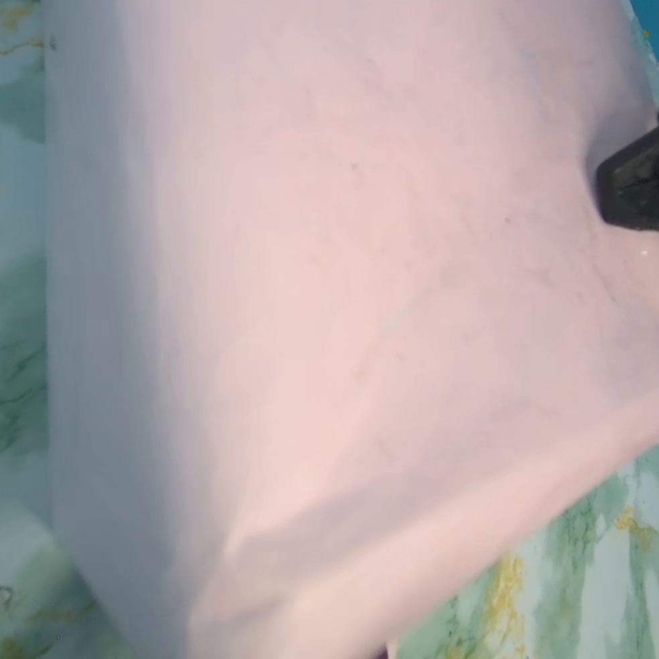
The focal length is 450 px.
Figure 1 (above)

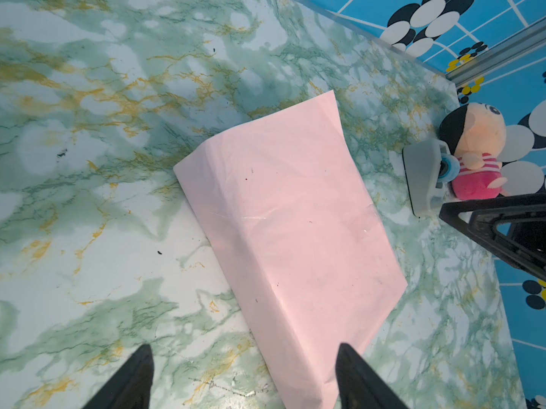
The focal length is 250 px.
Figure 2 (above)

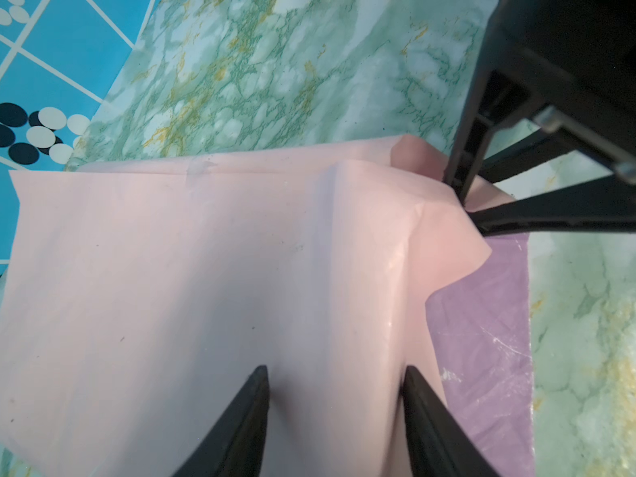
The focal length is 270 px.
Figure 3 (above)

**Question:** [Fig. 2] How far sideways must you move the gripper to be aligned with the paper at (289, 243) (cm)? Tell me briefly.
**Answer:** Estimate: 3.9 cm to the right.

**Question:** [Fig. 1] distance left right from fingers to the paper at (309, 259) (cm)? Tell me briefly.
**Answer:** Around 0.4 cm to the right.

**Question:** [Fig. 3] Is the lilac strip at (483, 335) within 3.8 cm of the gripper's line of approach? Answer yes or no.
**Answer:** No

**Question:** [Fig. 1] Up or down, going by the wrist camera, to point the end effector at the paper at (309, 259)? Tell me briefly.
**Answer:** Up, as the camera sees it.

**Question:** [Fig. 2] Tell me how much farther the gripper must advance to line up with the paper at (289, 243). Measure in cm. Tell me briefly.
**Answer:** The paper at (289, 243): 10.7 cm.

